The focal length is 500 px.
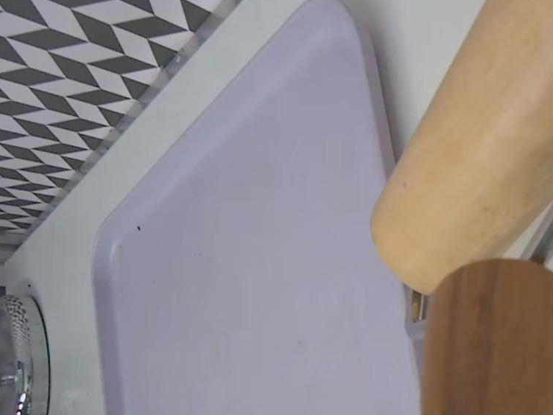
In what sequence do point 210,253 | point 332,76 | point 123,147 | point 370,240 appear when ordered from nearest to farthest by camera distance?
1. point 370,240
2. point 332,76
3. point 210,253
4. point 123,147

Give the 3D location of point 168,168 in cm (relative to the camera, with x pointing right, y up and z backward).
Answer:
(-6.3, 2.0, -37.8)

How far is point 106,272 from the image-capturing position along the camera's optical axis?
1.490 ft

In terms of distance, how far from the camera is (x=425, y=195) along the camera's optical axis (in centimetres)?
13.6

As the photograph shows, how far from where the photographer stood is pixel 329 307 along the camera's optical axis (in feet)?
0.747

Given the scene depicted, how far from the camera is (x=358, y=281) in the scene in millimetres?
215

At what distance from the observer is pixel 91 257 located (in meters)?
0.511

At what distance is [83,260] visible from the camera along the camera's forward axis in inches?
20.43

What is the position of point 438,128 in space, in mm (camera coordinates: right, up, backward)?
(43, 20, -132)

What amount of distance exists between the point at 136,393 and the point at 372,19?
0.284 meters

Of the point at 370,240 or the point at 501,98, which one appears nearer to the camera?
the point at 501,98

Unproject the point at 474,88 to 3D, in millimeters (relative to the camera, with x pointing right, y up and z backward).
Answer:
(48, 28, -120)

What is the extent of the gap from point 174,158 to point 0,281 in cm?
48.4

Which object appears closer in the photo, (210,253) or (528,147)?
(528,147)

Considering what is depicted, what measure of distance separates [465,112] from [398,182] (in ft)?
0.101

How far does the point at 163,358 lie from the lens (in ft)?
1.174

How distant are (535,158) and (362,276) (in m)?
0.113

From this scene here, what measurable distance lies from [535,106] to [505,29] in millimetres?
18

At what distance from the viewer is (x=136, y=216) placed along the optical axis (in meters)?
0.418

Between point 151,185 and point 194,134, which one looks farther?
point 151,185

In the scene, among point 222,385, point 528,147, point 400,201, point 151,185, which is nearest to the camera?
point 528,147

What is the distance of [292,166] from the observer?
0.883 feet

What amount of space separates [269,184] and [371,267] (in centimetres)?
8.8
